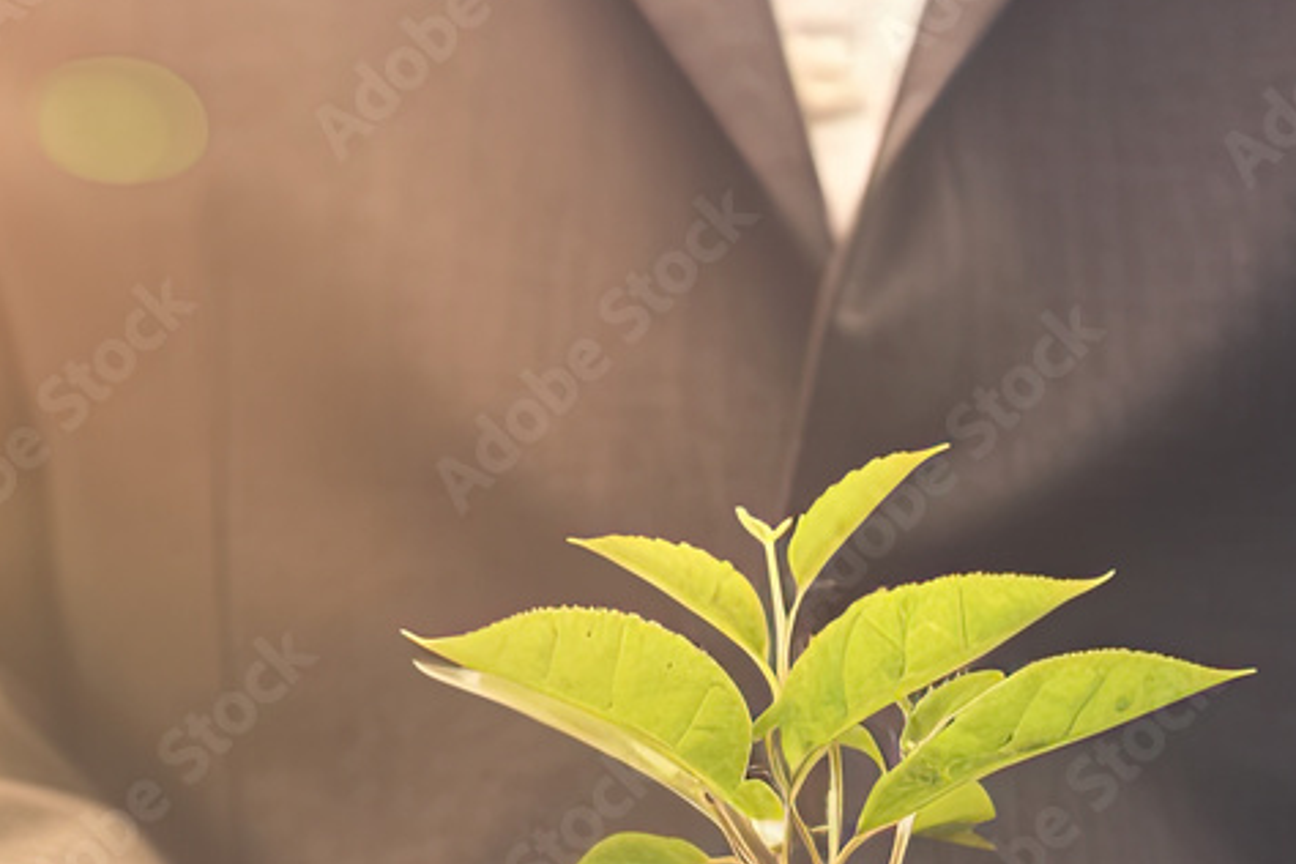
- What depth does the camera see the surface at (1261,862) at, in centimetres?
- 69.3 centimetres
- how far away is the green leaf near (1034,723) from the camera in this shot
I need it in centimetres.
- 50.0 centimetres
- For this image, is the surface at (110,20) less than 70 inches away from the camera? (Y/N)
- Y
